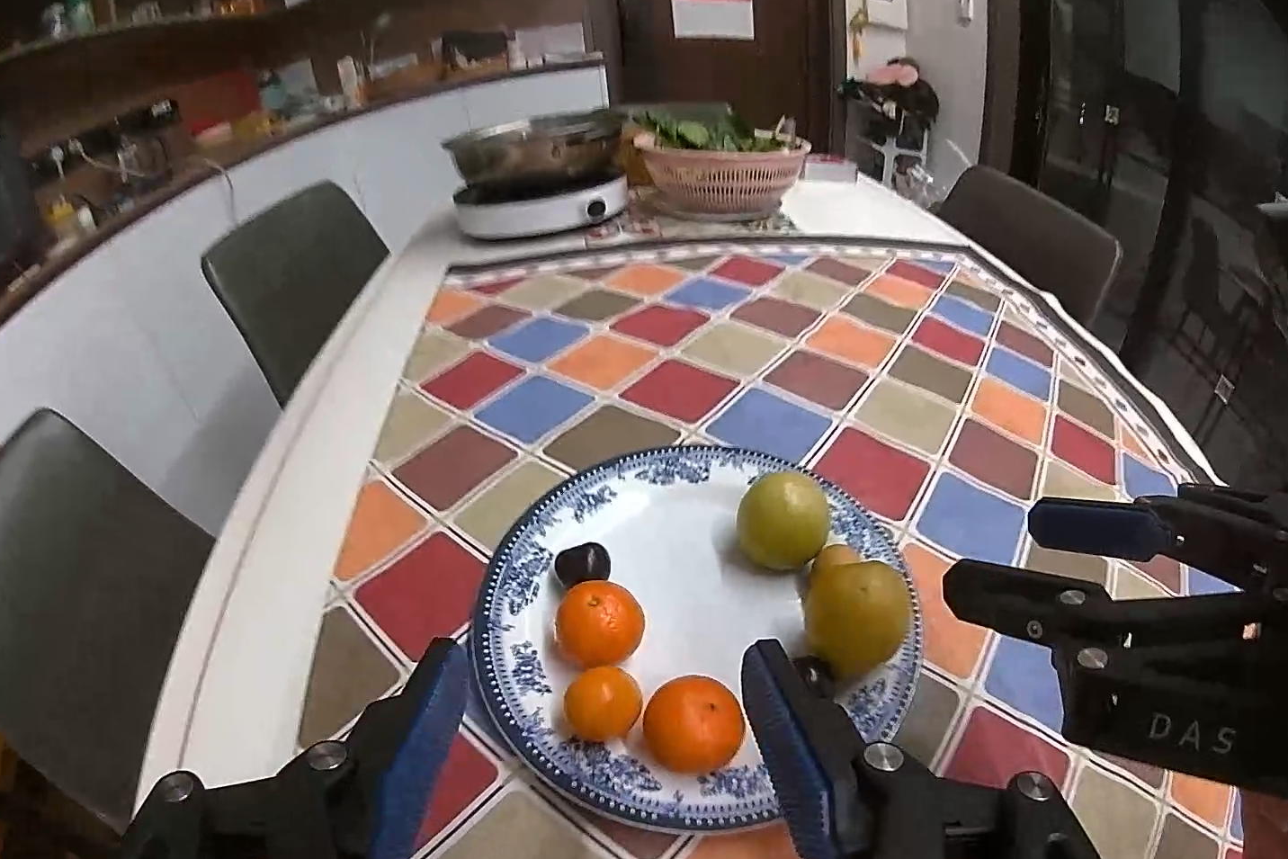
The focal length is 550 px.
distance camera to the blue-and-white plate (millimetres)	315
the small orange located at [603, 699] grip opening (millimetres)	31
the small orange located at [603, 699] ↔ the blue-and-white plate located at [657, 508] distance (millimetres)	133
